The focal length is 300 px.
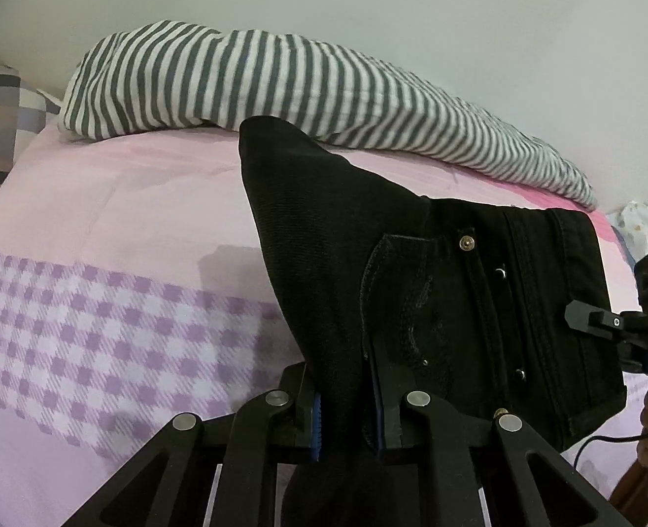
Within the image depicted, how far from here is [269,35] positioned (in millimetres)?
282

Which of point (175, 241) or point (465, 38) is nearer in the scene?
point (175, 241)

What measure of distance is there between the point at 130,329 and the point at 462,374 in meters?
0.216

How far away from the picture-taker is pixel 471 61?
38.5cm

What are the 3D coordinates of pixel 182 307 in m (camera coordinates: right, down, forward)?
(-0.104, 0.032, 0.203)

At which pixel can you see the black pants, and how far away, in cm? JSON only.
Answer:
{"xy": [443, 301], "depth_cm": 15.0}

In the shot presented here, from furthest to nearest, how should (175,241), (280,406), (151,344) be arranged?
(175,241) → (151,344) → (280,406)

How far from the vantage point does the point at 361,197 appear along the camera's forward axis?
137mm

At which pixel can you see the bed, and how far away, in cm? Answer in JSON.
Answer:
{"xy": [112, 233], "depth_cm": 21.2}

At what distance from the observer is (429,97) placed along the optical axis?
31.4cm

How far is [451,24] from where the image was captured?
0.335 m

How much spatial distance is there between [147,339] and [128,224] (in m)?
0.104

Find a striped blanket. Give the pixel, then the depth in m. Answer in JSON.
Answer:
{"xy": [255, 79], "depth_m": 0.252}

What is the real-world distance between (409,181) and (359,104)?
113 mm

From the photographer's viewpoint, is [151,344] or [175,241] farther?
[175,241]

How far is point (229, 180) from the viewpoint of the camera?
0.271 meters

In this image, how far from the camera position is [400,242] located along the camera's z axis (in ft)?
0.475

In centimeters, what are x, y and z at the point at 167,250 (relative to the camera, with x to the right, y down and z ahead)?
(-12.6, -1.0, 22.0)

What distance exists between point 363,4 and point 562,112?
18.40 inches

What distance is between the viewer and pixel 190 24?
26.0 cm
